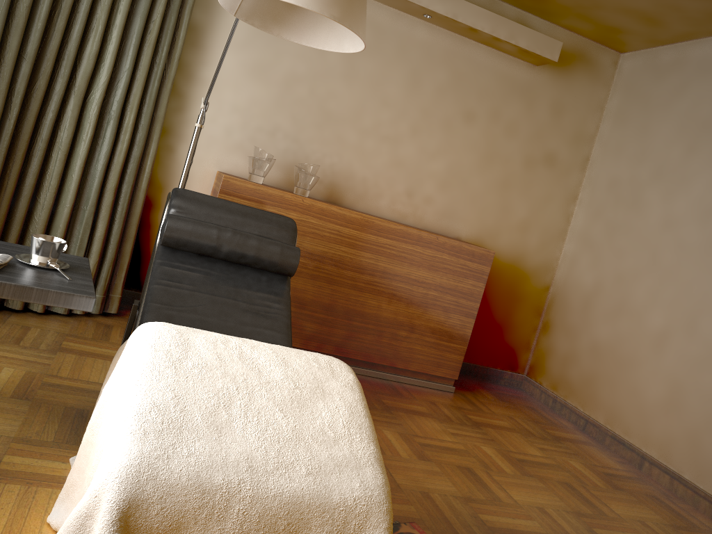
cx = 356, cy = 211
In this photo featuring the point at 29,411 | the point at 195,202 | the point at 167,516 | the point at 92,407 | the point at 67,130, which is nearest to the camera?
the point at 167,516

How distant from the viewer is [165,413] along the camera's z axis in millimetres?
1297

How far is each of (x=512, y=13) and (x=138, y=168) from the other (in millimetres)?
2569

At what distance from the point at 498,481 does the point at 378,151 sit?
2053 millimetres

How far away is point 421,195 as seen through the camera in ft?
13.1

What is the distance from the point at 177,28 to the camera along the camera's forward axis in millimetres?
3240

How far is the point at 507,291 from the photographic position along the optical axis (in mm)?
4274

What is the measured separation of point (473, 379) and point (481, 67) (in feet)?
6.93

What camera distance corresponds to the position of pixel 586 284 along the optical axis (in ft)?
13.3

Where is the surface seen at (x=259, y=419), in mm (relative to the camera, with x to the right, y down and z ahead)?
(-218, 468, 1383)

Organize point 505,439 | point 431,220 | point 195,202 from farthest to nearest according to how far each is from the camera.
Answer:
point 431,220, point 505,439, point 195,202

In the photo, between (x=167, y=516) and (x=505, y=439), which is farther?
(x=505, y=439)

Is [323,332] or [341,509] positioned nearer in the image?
[341,509]

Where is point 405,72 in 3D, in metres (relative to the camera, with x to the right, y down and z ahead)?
(0.31, -0.88, 3.88)

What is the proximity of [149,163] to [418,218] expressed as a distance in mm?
1714

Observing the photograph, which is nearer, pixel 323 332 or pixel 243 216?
pixel 243 216

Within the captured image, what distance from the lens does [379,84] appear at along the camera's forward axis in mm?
3836

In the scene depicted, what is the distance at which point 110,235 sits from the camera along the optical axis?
3.16 m

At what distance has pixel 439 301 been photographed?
3.63 meters

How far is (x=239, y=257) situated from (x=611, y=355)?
2.44m

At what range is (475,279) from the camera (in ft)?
12.1

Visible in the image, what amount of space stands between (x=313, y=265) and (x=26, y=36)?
1743 millimetres

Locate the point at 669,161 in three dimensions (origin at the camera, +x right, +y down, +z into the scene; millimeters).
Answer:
(1875, -300, 3676)
